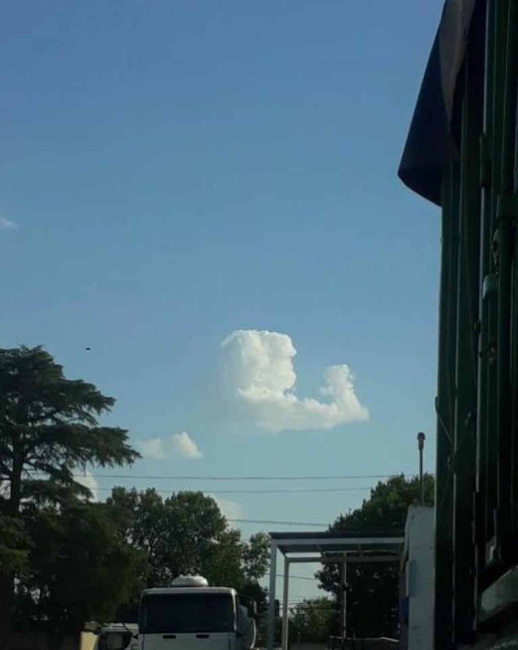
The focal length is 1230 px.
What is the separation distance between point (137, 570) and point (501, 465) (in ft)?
170

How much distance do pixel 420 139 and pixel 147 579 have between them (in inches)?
2092

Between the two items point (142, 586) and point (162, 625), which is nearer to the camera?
point (162, 625)

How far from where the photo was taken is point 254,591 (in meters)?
79.4

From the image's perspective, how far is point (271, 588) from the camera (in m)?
20.4

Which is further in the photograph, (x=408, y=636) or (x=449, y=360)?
(x=408, y=636)

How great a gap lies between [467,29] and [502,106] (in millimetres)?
718

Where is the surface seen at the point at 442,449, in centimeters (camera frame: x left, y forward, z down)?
(-74, 495, 50)

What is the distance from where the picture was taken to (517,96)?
3316mm

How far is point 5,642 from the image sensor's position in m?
50.4

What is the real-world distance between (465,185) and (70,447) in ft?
161

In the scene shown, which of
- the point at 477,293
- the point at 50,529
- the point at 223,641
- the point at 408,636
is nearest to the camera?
the point at 477,293

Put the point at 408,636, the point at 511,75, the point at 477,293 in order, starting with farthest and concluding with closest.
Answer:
1. the point at 408,636
2. the point at 477,293
3. the point at 511,75

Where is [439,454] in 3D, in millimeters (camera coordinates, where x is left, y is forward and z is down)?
(-732, 4992, 526)

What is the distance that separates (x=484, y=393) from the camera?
3.61 meters

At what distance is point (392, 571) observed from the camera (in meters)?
50.8

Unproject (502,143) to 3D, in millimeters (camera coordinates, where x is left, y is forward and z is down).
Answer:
(-684, 3453, -510)

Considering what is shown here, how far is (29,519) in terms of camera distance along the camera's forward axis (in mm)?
51094

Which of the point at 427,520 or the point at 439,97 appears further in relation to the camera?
the point at 427,520

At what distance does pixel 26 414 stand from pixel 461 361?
50.2 meters

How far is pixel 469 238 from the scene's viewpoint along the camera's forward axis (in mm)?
4477

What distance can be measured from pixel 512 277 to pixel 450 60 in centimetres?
147

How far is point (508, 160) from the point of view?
338cm
